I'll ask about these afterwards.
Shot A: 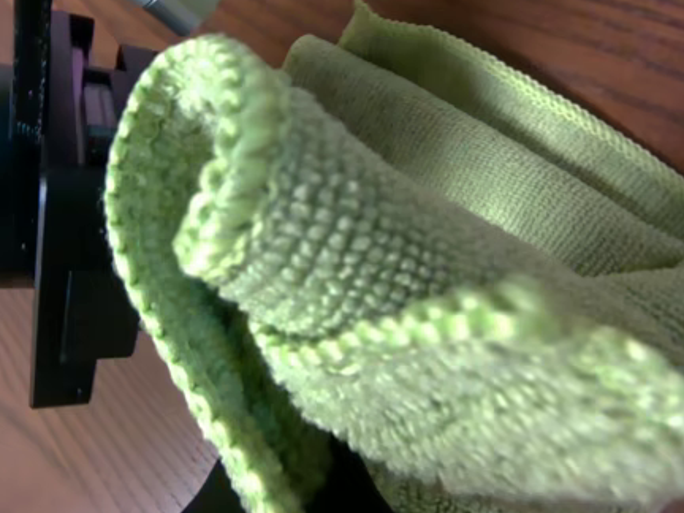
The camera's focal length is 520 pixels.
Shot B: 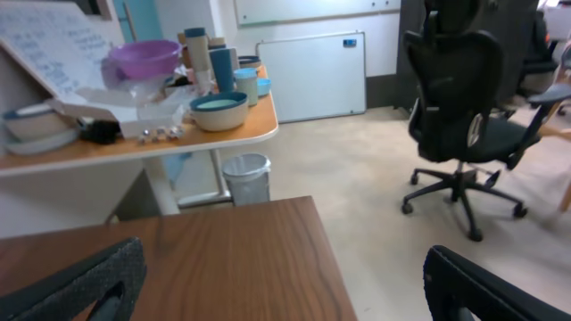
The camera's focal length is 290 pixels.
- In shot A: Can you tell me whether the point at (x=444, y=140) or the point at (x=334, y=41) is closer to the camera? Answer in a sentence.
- Of the point at (x=444, y=140) and the point at (x=334, y=41), the lower depth value goes to the point at (x=444, y=140).
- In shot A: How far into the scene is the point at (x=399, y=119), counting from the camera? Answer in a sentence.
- From the lens, the point at (x=399, y=119) is about 17.5 cm away.
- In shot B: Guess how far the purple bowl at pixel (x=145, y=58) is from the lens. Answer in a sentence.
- The camera depth at the purple bowl at pixel (x=145, y=58) is 125.3 cm.
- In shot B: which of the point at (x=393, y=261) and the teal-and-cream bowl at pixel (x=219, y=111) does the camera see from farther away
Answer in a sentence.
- Comparing how far the point at (x=393, y=261) and the teal-and-cream bowl at pixel (x=219, y=111) are from the camera, the farther is the point at (x=393, y=261).
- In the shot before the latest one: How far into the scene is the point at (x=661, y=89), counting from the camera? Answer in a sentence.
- The distance from the camera to the point at (x=661, y=89) is 16.1 cm.
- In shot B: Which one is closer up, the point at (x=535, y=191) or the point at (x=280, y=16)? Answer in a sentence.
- In the depth comparison of the point at (x=535, y=191) and the point at (x=280, y=16), the closer one is the point at (x=535, y=191).
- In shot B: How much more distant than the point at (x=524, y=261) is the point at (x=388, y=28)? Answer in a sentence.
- From the camera, the point at (x=388, y=28) is more distant than the point at (x=524, y=261) by 167.1 cm.
